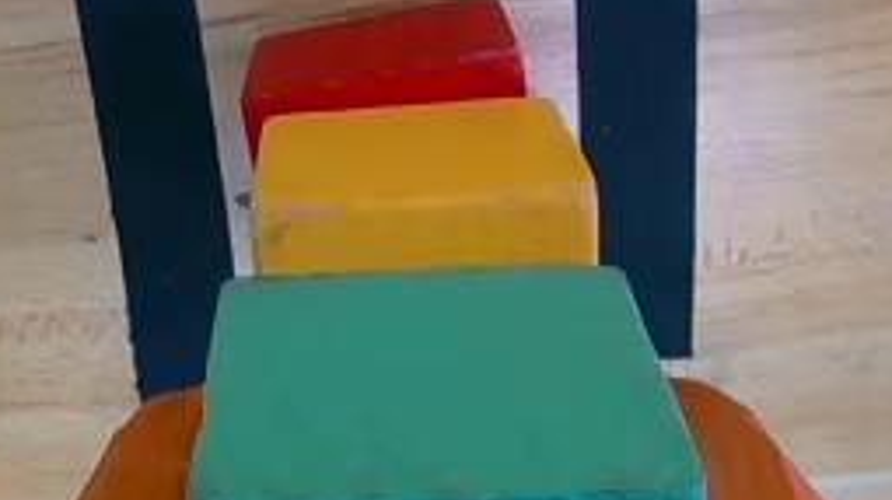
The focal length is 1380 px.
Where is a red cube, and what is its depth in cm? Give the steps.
Location: (452, 50)
Opposite edges: (242, 100), (515, 39)
Size in the image = √((515 - 242)² + (100 - 39)²) = 280 px
Physical size ≈ 4.1 cm
Distance from the camera = focal length × physical size / size in the image = 1380 × 4.1 / 280 = 20.2 cm
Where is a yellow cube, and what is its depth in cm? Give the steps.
Location: (473, 183)
Opposite edges: (255, 191), (591, 178)
Size in the image = √((591 - 255)² + (191 - 178)²) = 336 px
Physical size ≈ 3.9 cm
Distance from the camera = focal length × physical size / size in the image = 1380 × 3.9 / 336 = 16.0 cm
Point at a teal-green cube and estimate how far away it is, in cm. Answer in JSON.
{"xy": [442, 470], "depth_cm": 11.2}
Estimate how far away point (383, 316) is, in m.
0.131
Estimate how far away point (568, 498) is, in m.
0.109
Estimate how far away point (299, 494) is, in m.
0.109
